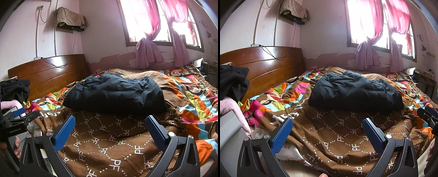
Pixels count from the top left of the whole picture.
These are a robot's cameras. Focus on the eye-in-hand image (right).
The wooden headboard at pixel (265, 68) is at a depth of 27 inches.
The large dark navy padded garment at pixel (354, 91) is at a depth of 14 inches.
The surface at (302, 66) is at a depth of 59 inches.
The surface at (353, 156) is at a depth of 7 inches.
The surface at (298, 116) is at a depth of 15 inches.
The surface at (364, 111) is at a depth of 14 inches.
